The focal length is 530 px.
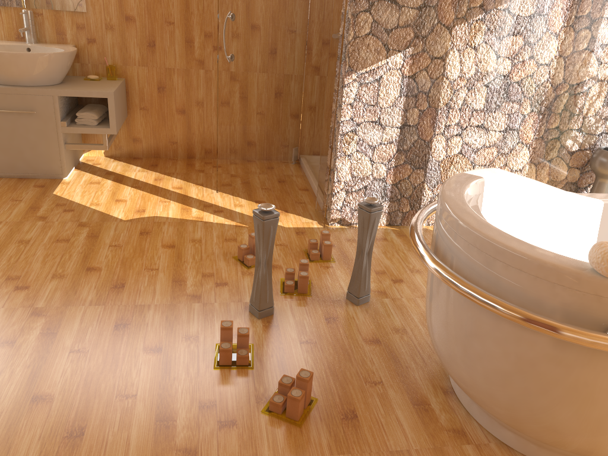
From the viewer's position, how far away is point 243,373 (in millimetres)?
1842

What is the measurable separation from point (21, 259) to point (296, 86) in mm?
2177

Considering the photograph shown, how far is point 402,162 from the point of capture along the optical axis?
9.57 ft

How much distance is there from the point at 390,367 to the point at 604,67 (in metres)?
2.14

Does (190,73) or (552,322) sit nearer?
(552,322)

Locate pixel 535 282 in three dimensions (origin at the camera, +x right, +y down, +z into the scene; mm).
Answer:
(565, 134, 1287)

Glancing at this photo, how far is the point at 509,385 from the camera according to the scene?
1431 mm

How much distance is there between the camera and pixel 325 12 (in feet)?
12.2

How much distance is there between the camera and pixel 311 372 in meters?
1.69

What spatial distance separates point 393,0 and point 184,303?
1732 mm

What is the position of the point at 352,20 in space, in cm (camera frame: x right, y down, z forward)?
(23, -101, 256)

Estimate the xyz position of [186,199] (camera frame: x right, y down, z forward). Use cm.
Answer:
(-72, -17, 324)

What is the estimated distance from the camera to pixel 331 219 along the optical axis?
3.00 metres

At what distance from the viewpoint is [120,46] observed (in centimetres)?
358

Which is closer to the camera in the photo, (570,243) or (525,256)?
(525,256)

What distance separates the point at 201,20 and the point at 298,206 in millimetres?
1478

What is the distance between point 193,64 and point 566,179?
2.56 meters

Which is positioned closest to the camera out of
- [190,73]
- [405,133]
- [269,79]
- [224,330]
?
[224,330]

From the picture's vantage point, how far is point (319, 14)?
12.1ft

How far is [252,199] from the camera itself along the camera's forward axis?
332 centimetres

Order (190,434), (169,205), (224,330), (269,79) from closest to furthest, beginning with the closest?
(190,434) → (224,330) → (169,205) → (269,79)

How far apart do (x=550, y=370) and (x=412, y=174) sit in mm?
1750

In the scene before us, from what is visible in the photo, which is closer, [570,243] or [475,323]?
[475,323]
